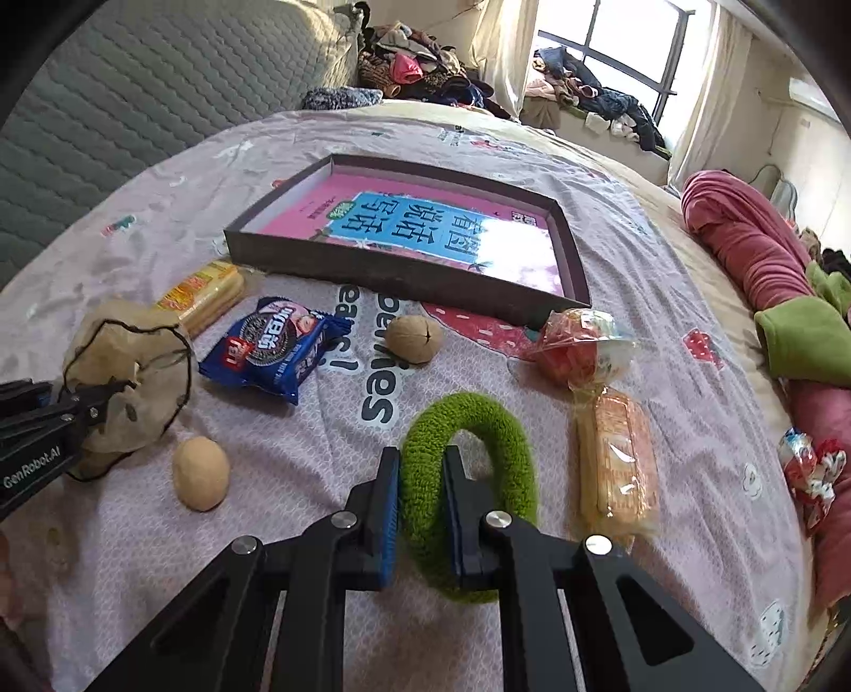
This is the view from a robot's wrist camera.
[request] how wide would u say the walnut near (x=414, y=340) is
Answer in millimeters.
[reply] 32 mm
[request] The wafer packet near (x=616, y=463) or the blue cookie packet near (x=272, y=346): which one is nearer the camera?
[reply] the wafer packet
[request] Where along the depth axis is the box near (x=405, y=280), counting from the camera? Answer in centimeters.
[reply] 23.1 cm
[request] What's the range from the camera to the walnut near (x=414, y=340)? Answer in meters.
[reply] 0.183 m
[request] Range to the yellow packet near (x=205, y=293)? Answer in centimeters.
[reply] 17.8 cm
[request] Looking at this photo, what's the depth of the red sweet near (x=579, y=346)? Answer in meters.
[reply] 0.174 m
